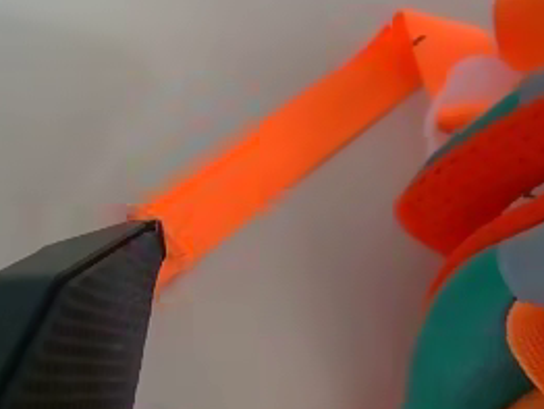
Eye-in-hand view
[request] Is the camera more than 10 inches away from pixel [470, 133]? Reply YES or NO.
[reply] NO
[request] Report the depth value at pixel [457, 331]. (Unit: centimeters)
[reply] about 13.6 centimeters
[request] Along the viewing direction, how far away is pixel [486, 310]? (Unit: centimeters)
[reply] about 12.9 centimeters
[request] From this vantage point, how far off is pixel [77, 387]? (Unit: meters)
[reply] about 0.078 meters
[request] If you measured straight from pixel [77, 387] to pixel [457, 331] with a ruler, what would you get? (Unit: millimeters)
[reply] about 76 millimeters
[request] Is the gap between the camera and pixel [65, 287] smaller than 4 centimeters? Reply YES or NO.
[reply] NO
